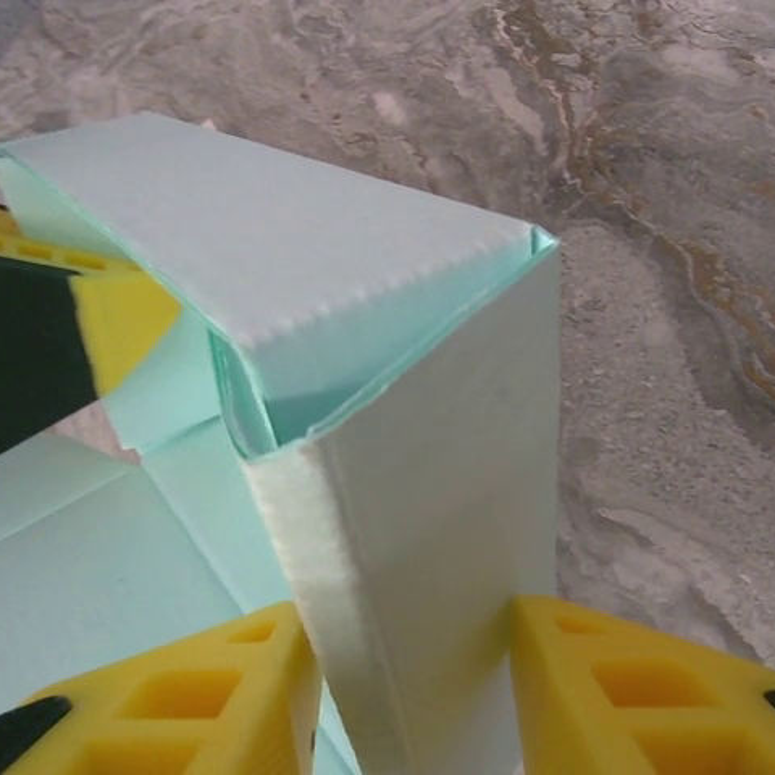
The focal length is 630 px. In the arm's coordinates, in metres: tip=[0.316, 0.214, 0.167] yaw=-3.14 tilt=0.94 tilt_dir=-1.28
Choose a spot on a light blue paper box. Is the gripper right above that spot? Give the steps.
Light blue paper box: at (368, 318)
Where the gripper would land: (416, 626)
Error right in the picture ≈ 0.011 m (measured parallel to the ground, though from here the point appears left of the landing spot)
Error up in the picture ≈ 0.028 m
Picture right, in the arm's axes = (cos(yaw), sin(yaw)) = (cos(-3.14), sin(-3.14)) = (-1.000, -0.002)
Picture up, in the arm's axes = (-sin(yaw), cos(yaw)) = (0.002, -1.000)
Move = error right · picture right + error up · picture up = 0.011 · (-1.000, -0.002) + 0.028 · (0.002, -1.000) = (-0.011, -0.028) m
Goal = tip + move = (0.316, 0.214) + (-0.011, -0.028) = (0.305, 0.186) m
Distance to move = √((-0.011)² + (-0.028)²) = 0.030 m
Lined up (within 0.02 m)? 0.030 ≥ 0.02, so no
